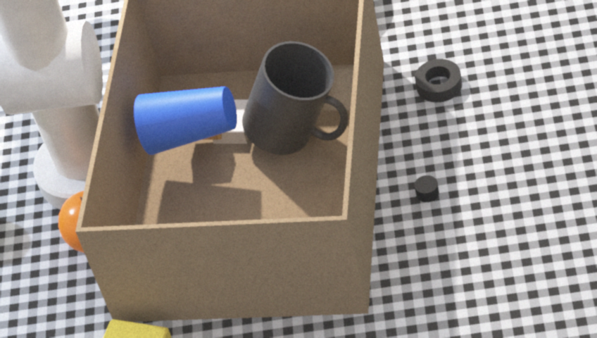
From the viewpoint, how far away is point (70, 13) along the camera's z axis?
2336mm

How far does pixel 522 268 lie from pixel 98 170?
1.623 feet

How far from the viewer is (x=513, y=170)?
2.017 m

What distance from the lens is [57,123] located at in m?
2.002

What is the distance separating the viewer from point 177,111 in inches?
78.84

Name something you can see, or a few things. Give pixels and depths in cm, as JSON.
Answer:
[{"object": "cap", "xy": [426, 189], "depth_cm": 199.7}, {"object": "mug", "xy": [284, 113], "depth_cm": 201.0}]

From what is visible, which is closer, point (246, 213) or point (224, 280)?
point (224, 280)

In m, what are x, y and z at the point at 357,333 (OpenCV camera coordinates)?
(0.067, 0.185, 1.899)

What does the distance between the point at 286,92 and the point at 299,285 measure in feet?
1.054

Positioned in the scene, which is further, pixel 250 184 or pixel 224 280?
pixel 250 184

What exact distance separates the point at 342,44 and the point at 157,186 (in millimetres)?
299

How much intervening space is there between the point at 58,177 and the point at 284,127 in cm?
29.2

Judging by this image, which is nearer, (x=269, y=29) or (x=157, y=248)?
(x=157, y=248)

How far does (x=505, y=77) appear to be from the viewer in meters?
2.119

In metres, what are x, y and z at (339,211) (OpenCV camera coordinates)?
(0.049, 0.051, 2.017)

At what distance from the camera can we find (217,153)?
2.111 meters

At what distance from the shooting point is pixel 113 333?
192.2 centimetres

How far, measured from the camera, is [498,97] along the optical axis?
2.099 metres
